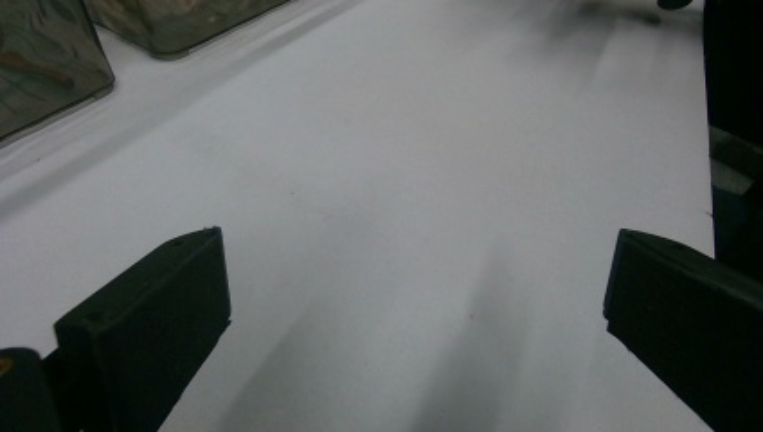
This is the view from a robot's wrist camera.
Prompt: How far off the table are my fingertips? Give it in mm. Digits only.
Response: 29

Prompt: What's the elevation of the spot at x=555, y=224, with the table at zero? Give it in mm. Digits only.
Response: 0

